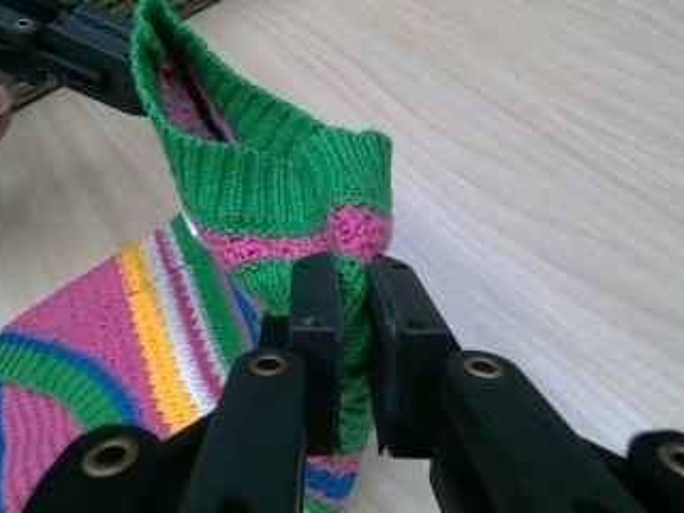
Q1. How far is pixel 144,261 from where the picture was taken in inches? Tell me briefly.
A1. In this image, the depth of pixel 144,261 is roughly 9.0 inches.

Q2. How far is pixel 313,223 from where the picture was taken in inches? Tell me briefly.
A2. In this image, the depth of pixel 313,223 is roughly 5.0 inches.

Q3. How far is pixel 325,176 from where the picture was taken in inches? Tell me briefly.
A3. In this image, the depth of pixel 325,176 is roughly 5.0 inches.

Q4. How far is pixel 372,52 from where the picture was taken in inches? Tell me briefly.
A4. In this image, the depth of pixel 372,52 is roughly 11.8 inches.

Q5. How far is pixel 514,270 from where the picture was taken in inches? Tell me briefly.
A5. In this image, the depth of pixel 514,270 is roughly 8.5 inches.

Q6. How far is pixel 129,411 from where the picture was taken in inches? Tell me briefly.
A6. In this image, the depth of pixel 129,411 is roughly 7.5 inches.

